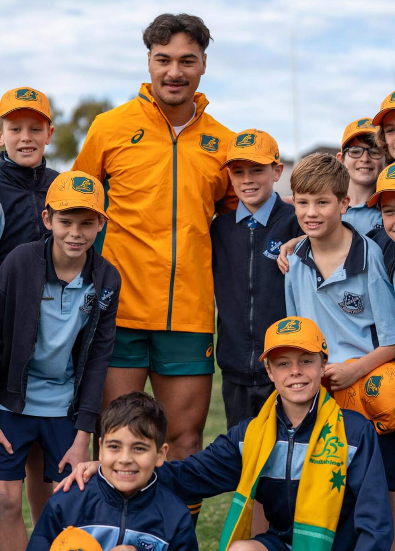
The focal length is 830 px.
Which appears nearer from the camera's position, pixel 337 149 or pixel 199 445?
pixel 199 445

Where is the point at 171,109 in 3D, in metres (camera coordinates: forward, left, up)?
(4.47, 0.14, 0.89)

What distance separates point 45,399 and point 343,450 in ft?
4.53

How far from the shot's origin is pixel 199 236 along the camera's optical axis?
436 centimetres

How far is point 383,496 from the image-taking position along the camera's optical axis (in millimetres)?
3269

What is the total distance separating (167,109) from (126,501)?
216 centimetres

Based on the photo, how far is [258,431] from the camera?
3.48m

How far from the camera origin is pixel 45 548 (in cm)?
317

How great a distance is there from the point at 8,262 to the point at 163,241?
0.87 metres

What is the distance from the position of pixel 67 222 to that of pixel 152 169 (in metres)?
0.74

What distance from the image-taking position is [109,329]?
13.0 ft

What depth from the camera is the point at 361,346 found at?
12.5 feet

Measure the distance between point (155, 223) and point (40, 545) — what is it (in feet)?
5.87

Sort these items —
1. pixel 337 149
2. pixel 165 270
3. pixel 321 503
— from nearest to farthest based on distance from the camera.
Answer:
pixel 321 503, pixel 165 270, pixel 337 149

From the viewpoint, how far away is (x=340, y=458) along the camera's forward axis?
3.34 meters

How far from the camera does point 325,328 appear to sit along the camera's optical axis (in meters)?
3.88

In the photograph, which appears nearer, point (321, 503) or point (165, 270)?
point (321, 503)

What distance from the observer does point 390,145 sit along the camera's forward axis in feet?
14.3

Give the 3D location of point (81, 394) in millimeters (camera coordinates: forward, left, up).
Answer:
(3866, 546, -561)

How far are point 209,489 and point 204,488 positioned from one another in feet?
0.08

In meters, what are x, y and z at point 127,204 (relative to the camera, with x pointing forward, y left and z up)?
(4.37, 0.37, 0.37)

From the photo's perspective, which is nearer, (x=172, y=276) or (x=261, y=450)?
(x=261, y=450)

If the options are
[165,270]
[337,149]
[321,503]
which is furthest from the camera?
[337,149]
